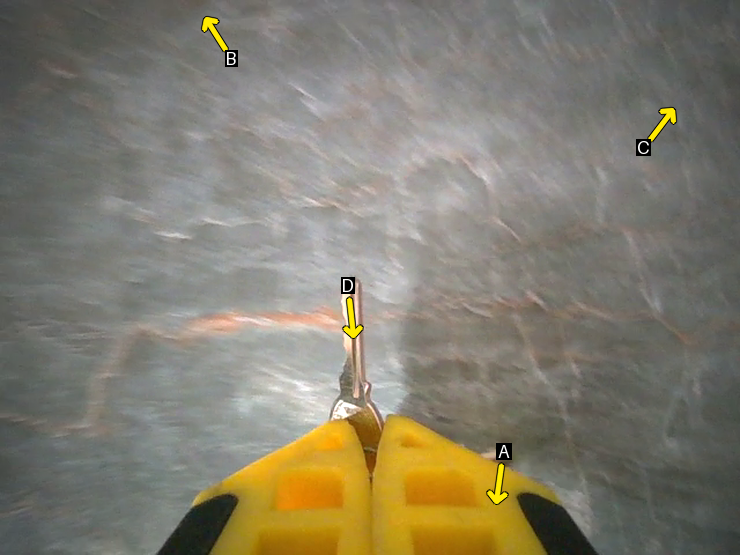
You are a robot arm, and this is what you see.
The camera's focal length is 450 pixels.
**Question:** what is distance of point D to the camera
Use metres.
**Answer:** 0.119

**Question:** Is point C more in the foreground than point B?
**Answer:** yes

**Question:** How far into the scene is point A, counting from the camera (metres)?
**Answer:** 0.062

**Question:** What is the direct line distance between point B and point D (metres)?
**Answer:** 0.103

